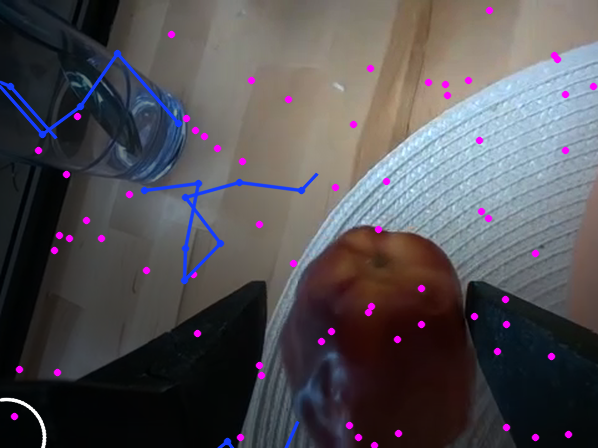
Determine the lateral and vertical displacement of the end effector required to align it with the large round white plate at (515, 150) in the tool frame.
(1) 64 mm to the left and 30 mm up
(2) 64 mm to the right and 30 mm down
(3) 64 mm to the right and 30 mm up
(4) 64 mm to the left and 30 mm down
3
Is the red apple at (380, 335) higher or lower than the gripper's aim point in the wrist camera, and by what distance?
2 mm down
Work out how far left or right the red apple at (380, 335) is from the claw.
2 mm to the right
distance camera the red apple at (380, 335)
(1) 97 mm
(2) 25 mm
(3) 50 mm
1
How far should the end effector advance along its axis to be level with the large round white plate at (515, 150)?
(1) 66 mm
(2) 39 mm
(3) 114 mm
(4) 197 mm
1
